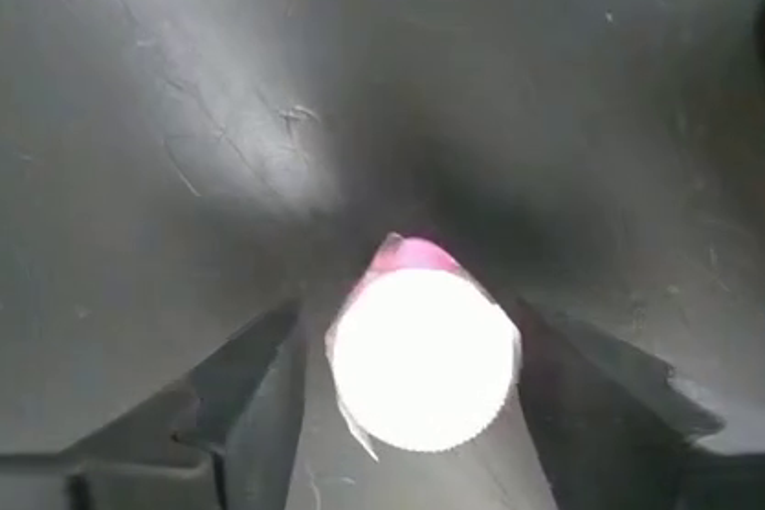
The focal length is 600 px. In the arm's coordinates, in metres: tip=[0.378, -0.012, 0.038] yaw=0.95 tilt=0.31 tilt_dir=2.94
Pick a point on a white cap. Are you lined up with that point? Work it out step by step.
White cap: pixel (422, 364)
Where the gripper would land: (421, 328)
Gap right in the image: about 0.001 m
Gap up in the image: about -0.001 m
Image right, in the arm's axes = (cos(yaw), sin(yaw)) = (cos(0.95), sin(0.95)) = (0.582, 0.813)
Image up, in the arm's axes = (-sin(yaw), cos(yaw)) = (-0.813, 0.582)
Move = gap right * image right + gap up * image up = 0.001 * (0.582, 0.813) + (-0.001) * (-0.813, 0.582) = (0.001, 0.000) m
Goal = tip + move = (0.378, -0.012) + (0.001, 0.000) = (0.379, -0.012) m
Length of the move = sqrt(0.001^2 + 0.000^2) = 0.001 m
Lined up (within 0.02 m)? 0.001 < 0.02, so yes
